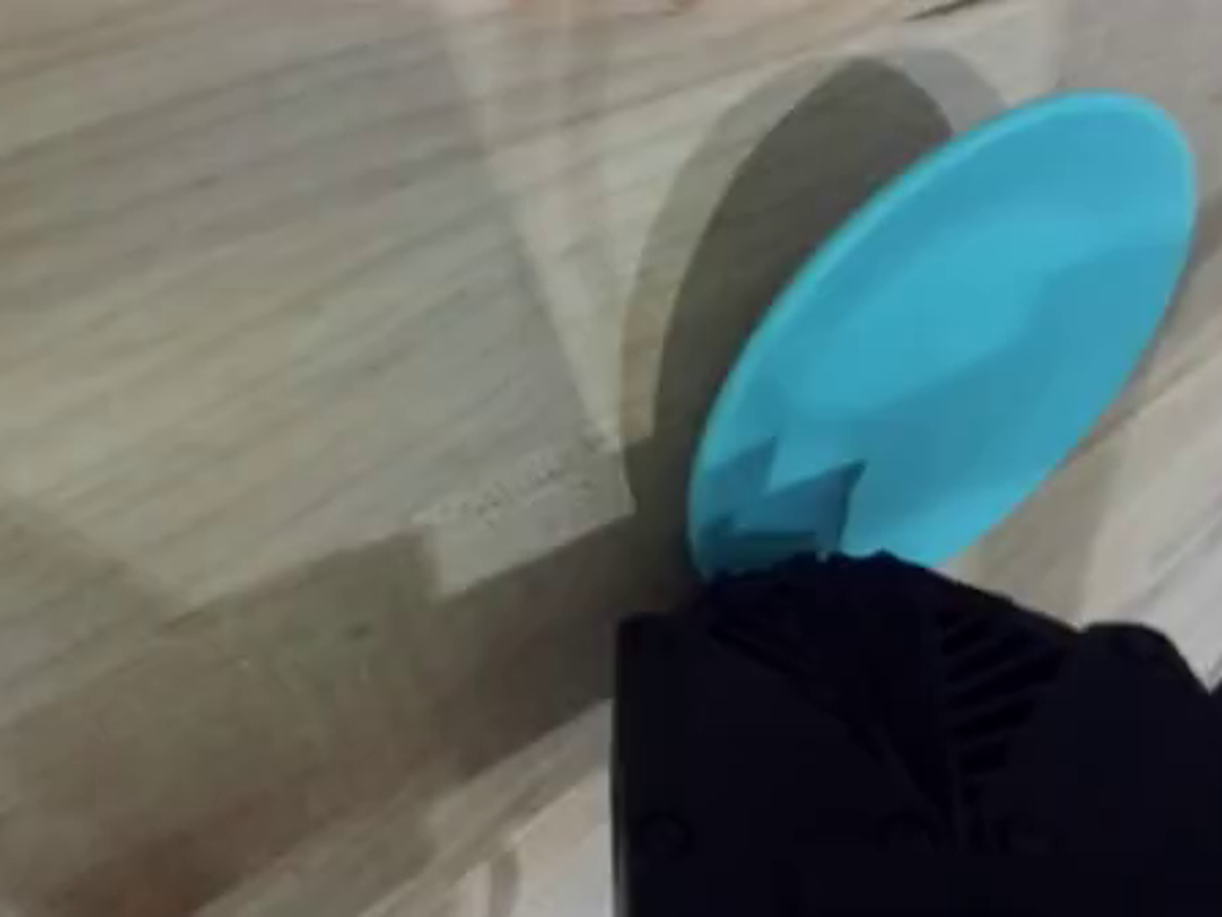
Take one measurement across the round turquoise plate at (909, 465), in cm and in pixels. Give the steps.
Physical span ≈ 10.9 cm
Opposite edges: (722, 573), (1172, 123)
Apparent span = √((1172 - 722)² + (573 - 123)²) = 636 px
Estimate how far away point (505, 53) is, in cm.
12.8
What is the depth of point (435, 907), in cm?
18.3
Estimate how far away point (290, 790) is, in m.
0.150
